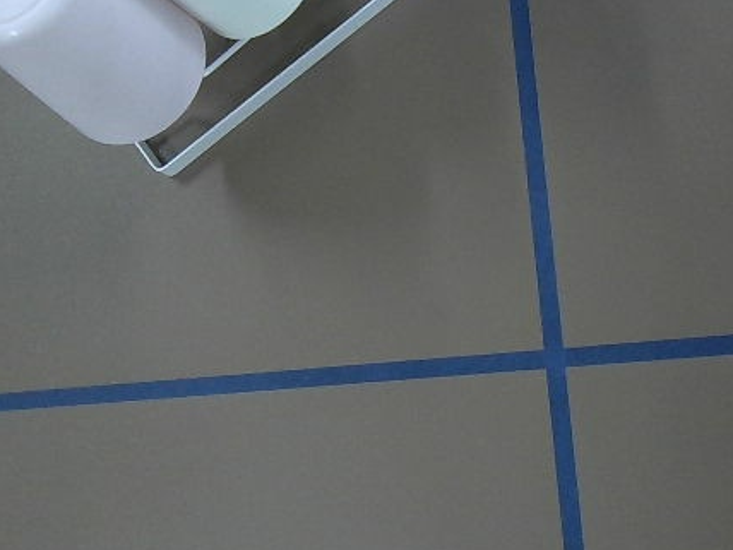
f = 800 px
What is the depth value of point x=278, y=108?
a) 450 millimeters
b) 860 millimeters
a
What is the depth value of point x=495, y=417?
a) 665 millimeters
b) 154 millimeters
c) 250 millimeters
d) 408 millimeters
d
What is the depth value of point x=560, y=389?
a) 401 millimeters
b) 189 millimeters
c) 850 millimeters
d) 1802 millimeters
a
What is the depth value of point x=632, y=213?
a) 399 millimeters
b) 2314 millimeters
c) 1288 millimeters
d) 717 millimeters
a
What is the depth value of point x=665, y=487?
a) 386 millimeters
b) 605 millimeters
a
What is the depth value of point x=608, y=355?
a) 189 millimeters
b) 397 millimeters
b
